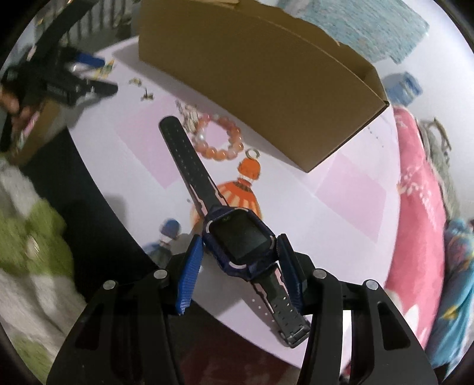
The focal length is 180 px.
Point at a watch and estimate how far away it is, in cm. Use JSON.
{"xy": [240, 242], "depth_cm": 10.7}
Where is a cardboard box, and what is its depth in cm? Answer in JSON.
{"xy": [300, 87], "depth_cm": 11.5}
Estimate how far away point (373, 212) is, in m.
0.189
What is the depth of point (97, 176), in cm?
11.6
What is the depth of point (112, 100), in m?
0.144
